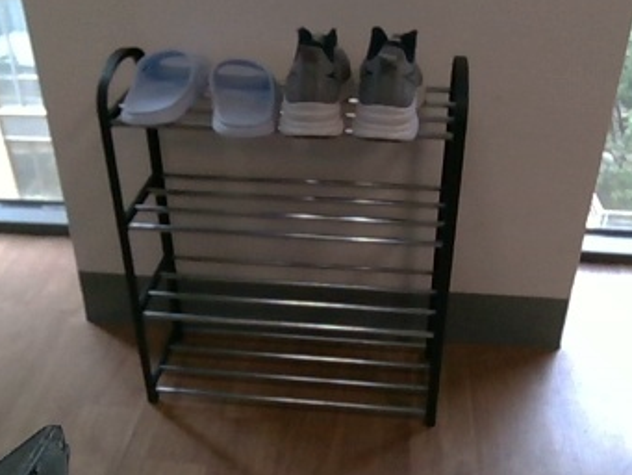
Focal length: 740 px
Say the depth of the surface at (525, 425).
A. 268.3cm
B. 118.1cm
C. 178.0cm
B. 118.1cm
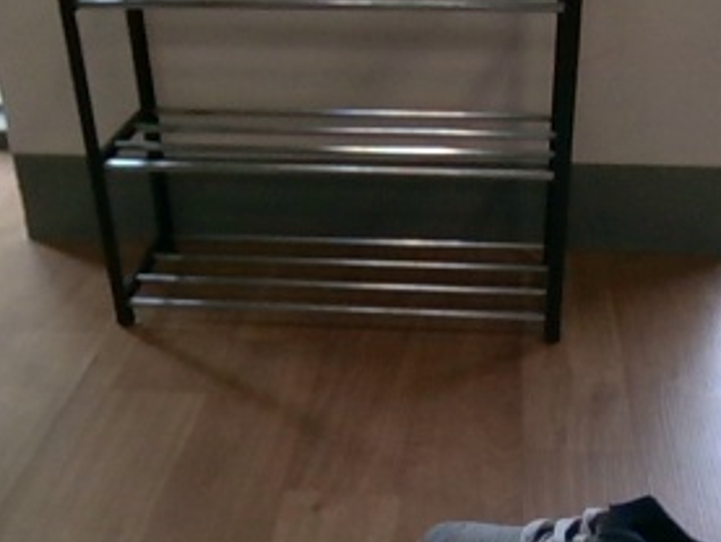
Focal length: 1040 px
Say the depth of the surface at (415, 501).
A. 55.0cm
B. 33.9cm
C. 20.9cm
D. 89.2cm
D. 89.2cm
